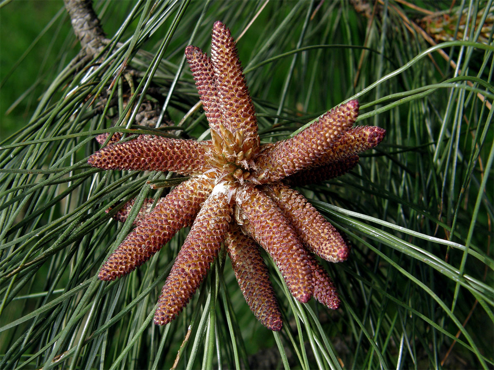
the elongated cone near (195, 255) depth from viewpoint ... 115 mm.
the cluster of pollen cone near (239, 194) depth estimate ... 123 mm.
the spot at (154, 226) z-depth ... 117 mm.
